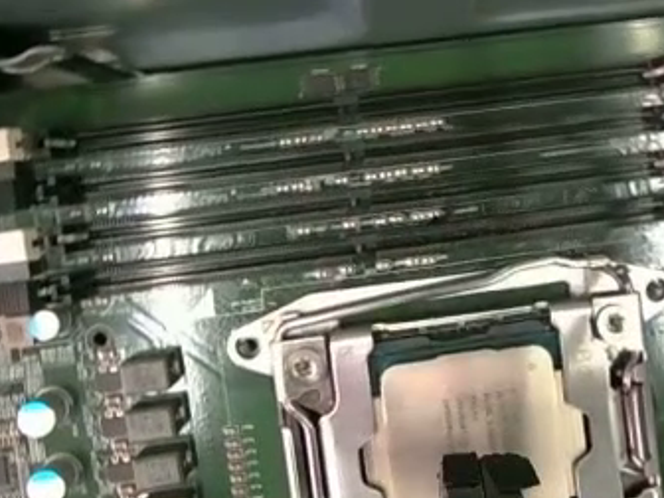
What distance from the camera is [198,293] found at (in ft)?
0.594

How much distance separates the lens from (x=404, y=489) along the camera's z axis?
176 millimetres

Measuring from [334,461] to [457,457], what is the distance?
28 millimetres

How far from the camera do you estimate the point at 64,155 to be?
0.173m

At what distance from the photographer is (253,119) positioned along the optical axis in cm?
17.5

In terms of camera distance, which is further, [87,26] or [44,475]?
[44,475]

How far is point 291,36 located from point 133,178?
0.046 meters

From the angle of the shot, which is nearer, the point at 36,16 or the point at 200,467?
the point at 36,16

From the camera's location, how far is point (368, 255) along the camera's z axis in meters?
0.177

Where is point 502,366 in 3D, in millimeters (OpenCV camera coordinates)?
(38, 26, 171)

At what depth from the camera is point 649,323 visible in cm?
17.7

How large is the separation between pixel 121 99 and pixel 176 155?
0.017m

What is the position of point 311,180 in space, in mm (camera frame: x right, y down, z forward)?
(-4, -15, 176)

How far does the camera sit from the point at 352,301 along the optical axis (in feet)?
0.583

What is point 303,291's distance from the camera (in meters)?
0.180

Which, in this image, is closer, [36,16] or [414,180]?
[36,16]

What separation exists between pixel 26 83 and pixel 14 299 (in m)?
0.047

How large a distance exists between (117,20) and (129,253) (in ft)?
0.175

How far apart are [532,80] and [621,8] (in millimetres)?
25

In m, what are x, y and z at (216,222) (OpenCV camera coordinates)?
(-0.025, -0.006, 0.178)

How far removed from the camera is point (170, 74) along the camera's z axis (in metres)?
0.176
